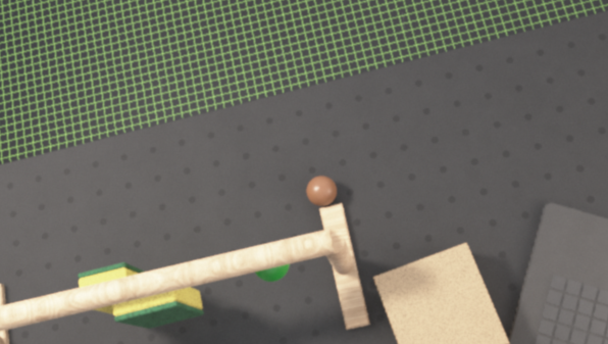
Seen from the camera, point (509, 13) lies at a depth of seventy-eight inches.
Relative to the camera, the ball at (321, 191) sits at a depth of thirty-eight inches.
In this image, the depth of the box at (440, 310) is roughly thirty-four inches.
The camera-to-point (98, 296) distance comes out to thirty-two inches.
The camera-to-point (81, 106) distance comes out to eighty-one inches.
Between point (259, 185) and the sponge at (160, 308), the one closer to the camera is the sponge at (160, 308).
